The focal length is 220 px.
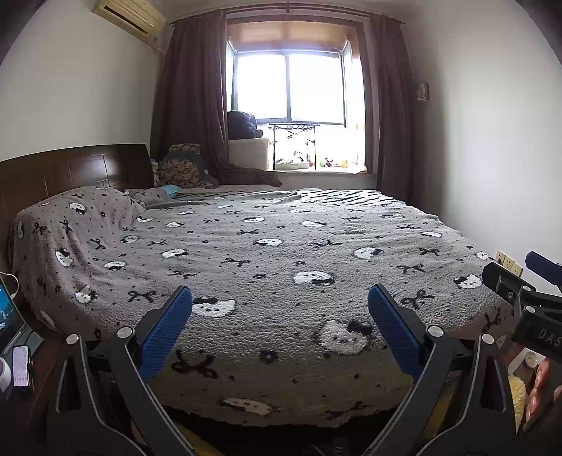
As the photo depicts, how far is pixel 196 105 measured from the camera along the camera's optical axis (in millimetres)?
1639

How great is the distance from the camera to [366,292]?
0.426m

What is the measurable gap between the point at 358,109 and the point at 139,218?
2190mm

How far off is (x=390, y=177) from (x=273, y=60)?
81.33 inches

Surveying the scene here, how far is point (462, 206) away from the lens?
4.146ft

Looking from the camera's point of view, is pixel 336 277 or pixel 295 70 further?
pixel 295 70

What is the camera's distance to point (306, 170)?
1954 millimetres

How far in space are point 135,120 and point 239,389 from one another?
6.651 feet

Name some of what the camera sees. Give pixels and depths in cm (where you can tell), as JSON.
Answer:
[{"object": "covered pillow", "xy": [81, 217]}, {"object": "grey patterned blanket", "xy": [281, 253], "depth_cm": 62.9}, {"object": "patterned cushion", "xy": [182, 168], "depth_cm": 170.3}]

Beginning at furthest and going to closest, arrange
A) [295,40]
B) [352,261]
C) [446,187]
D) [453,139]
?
[295,40]
[446,187]
[453,139]
[352,261]

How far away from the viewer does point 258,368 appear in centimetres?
28.2

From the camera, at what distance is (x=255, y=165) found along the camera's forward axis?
1944 mm

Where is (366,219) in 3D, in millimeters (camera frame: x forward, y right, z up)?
(884, 367, 28)

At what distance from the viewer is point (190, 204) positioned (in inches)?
48.07

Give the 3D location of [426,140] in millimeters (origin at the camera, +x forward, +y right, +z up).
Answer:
(1623, 1397, 822)

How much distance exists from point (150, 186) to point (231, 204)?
3.163ft

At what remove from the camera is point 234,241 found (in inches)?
28.44

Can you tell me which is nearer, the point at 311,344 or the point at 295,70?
the point at 311,344
